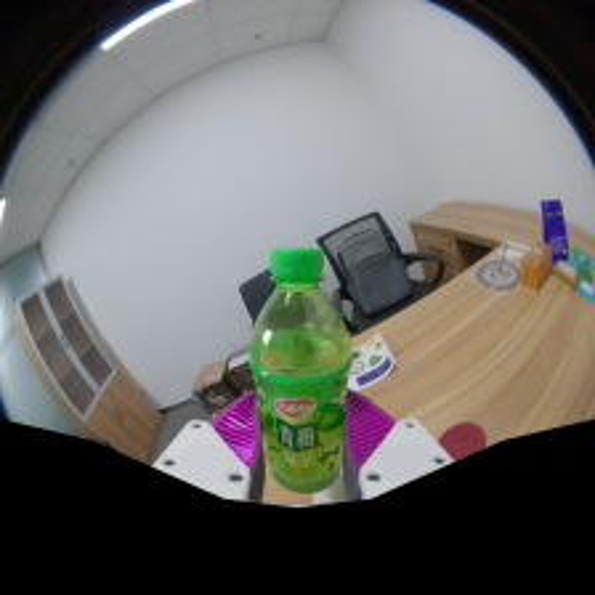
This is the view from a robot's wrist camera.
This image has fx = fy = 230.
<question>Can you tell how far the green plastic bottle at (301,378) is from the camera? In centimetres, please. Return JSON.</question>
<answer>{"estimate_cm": 9.0}</answer>
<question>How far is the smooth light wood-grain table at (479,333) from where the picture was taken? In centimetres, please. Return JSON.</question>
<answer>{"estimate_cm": 38.5}</answer>
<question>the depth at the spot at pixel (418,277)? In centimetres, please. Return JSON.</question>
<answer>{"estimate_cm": 170.1}</answer>
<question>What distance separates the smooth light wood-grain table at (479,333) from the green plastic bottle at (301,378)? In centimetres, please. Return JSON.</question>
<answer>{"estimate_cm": 49.4}</answer>
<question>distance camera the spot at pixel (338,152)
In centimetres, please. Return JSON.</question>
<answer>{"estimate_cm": 137.6}</answer>
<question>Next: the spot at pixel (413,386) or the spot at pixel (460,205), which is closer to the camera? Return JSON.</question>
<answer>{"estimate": "spot at pixel (413,386)"}</answer>
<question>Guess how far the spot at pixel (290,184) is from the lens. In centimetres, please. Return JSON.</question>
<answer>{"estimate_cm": 143.4}</answer>
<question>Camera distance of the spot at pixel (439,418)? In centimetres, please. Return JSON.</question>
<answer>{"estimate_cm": 29.4}</answer>
